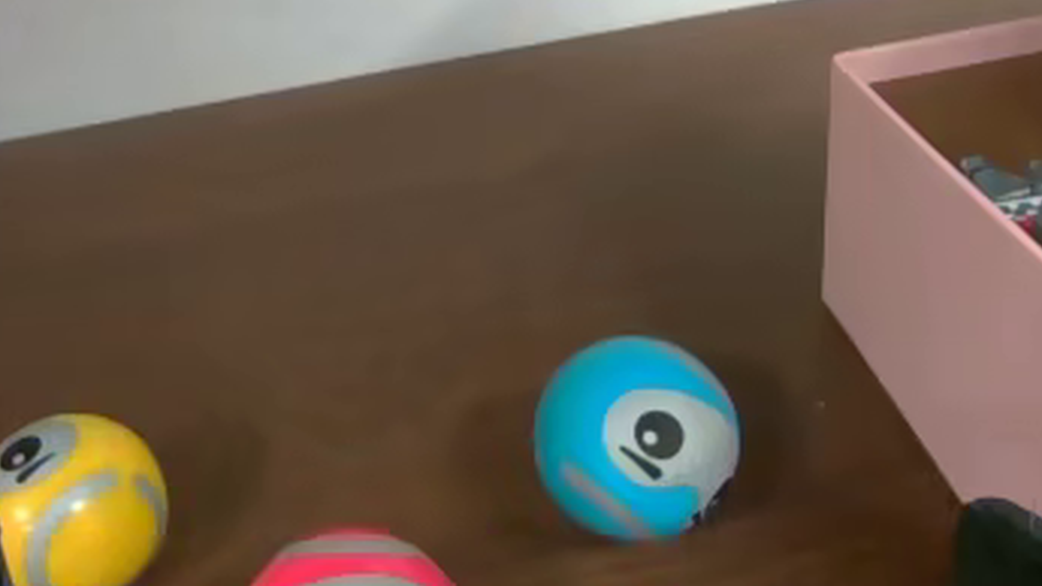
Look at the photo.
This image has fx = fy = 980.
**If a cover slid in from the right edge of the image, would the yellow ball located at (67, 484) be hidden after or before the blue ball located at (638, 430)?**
After.

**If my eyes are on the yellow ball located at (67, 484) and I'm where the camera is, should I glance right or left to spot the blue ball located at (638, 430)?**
Right.

